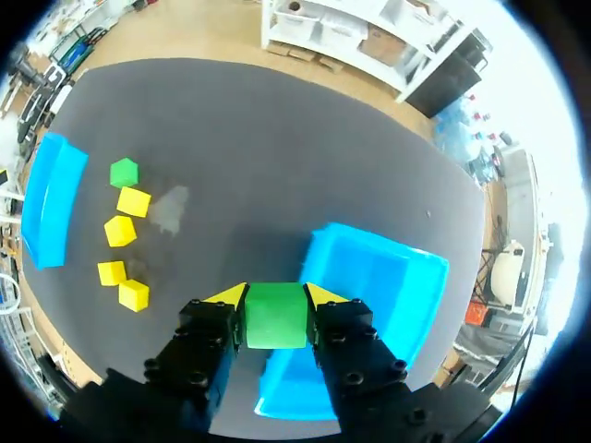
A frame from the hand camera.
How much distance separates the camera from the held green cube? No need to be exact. 91 mm
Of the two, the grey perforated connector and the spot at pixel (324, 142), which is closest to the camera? I can't spot any grey perforated connector.
